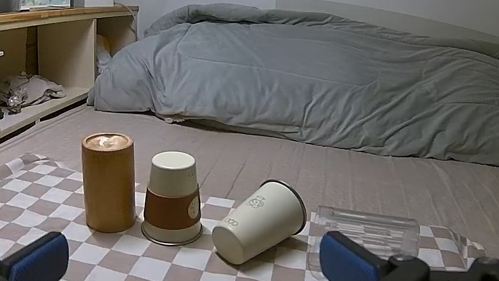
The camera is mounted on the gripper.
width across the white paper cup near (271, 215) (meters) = 0.07
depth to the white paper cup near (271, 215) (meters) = 0.46
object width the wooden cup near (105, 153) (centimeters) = 7
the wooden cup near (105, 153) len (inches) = 5
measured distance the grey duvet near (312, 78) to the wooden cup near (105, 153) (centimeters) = 82
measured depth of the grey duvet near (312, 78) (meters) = 1.13
